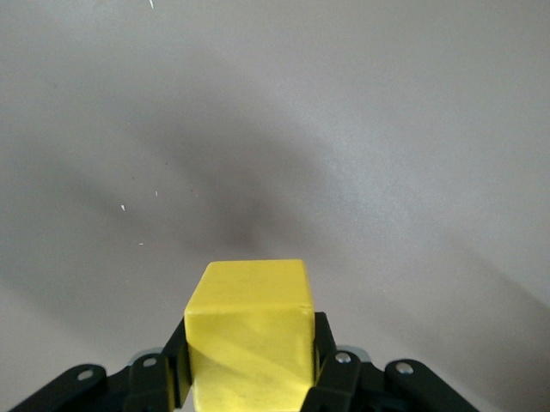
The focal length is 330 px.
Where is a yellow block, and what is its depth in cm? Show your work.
Pixel: (249, 317)
Edges: (186, 336), (314, 336)
Span in the image = 314 - 186 = 128 px
Physical span ~ 5.1 cm
Distance = focal length * physical span / span in the image = 330 * 5.1 / 128 = 13.1 cm
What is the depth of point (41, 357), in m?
0.318
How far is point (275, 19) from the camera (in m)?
0.263
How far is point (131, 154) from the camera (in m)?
0.285
